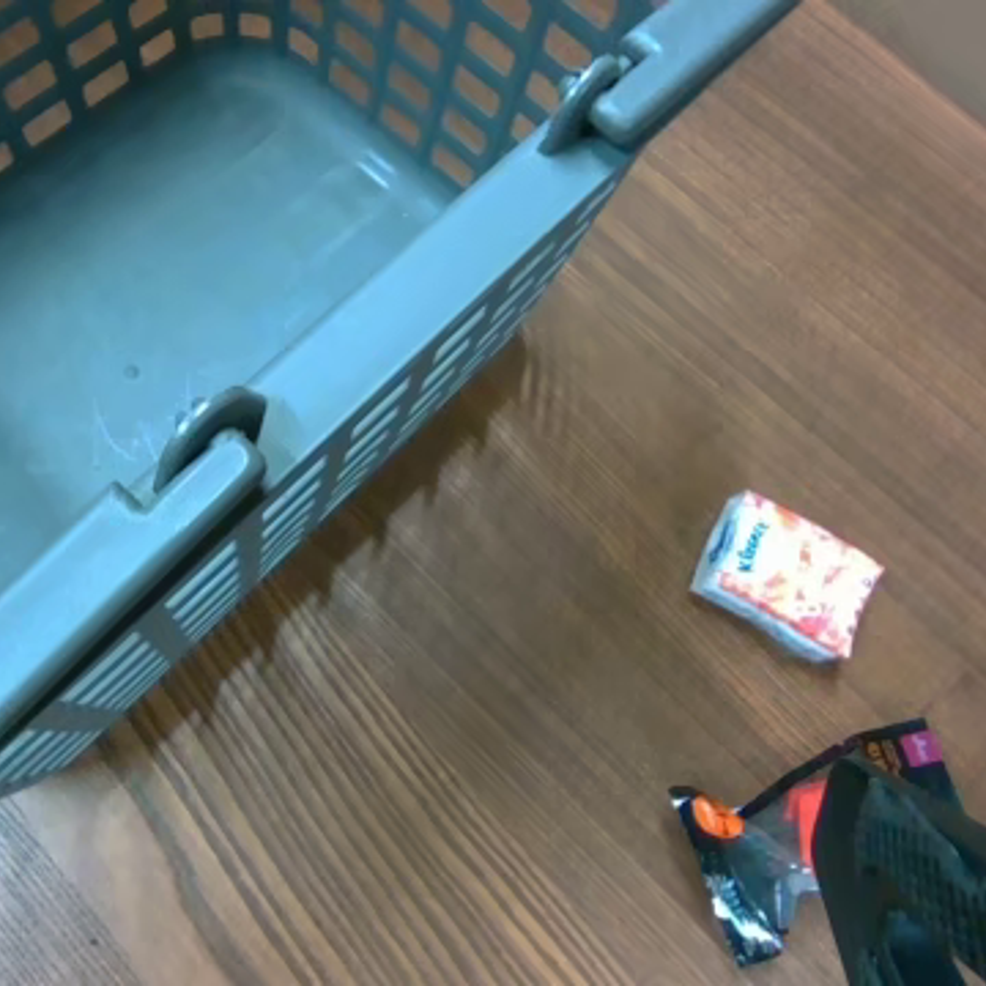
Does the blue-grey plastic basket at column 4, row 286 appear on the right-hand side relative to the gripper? no
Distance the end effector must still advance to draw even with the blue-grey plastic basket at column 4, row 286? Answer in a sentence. Measured along the approach axis, the fingertips are short of the blue-grey plastic basket at column 4, row 286 by 34.7 cm.
